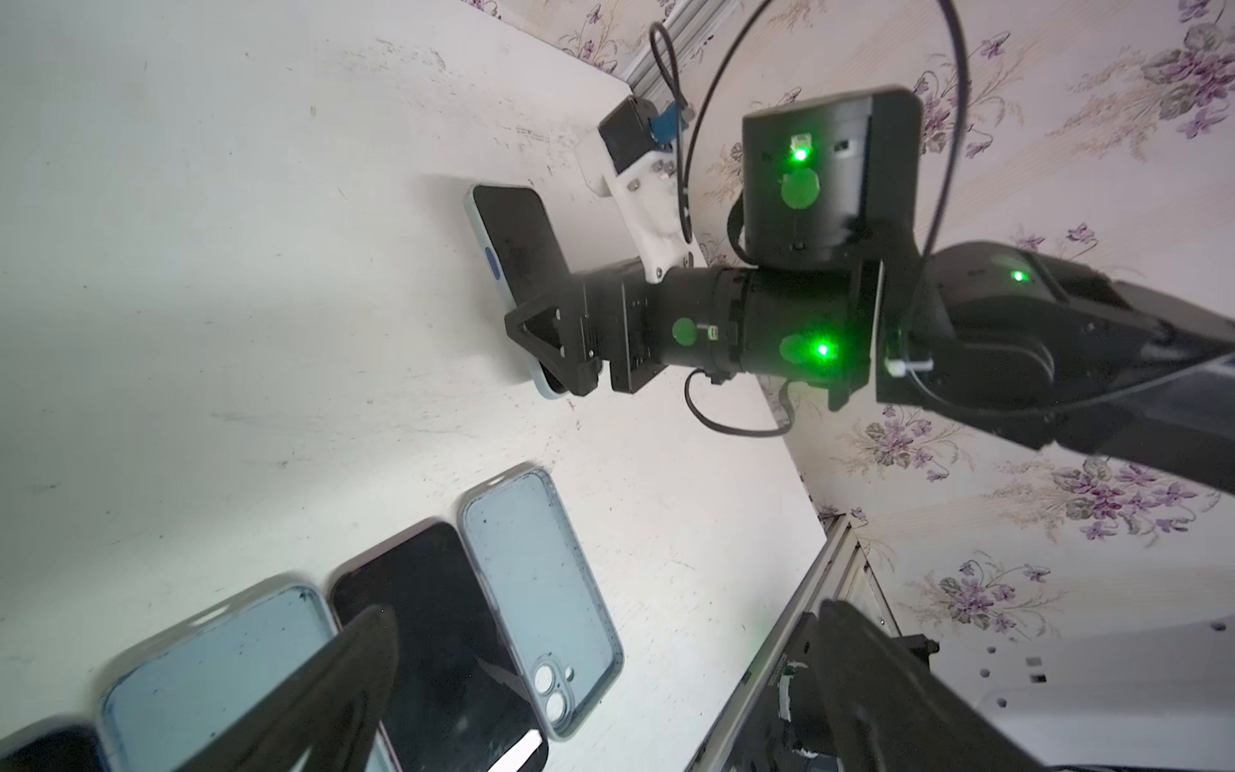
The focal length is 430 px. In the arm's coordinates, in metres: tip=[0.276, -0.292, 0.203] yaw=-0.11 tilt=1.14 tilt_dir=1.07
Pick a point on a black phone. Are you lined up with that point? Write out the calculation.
Black phone: at (457, 719)
Going straight down, the gripper lands at: (362, 646)
Gap right in the image ~ 0.054 m
Gap up in the image ~ -0.031 m
Image right, in the arm's axes = (cos(yaw), sin(yaw)) = (cos(-0.11), sin(-0.11)) = (0.994, -0.110)
Image up, in the arm's axes = (-sin(yaw), cos(yaw)) = (0.110, 0.994)
Move = gap right * image right + gap up * image up = 0.054 * (0.994, -0.110) + (-0.031) * (0.110, 0.994) = (0.050, -0.037) m
New position = tip + move = (0.276, -0.292) + (0.050, -0.037) = (0.326, -0.329) m
Distance to move = sqrt(0.050**2 + (-0.037)**2) = 0.062 m
Lined up (within 0.02 m)? 0.062 >= 0.02, so no
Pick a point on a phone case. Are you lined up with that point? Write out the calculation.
Phone case: at (521, 542)
Going straight down, the gripper lands at: (362, 646)
Gap right in the image ~ 0.084 m
Gap up in the image ~ 0.058 m
Image right, in the arm's axes = (cos(yaw), sin(yaw)) = (cos(-0.11), sin(-0.11)) = (0.994, -0.110)
Image up, in the arm's axes = (-sin(yaw), cos(yaw)) = (0.110, 0.994)
Move = gap right * image right + gap up * image up = 0.084 * (0.994, -0.110) + 0.058 * (0.110, 0.994) = (0.090, 0.048) m
New position = tip + move = (0.276, -0.292) + (0.090, 0.048) = (0.366, -0.244) m
Distance to move = sqrt(0.090**2 + 0.048**2) = 0.102 m
Lined up (within 0.02 m)? 0.102 >= 0.02, so no
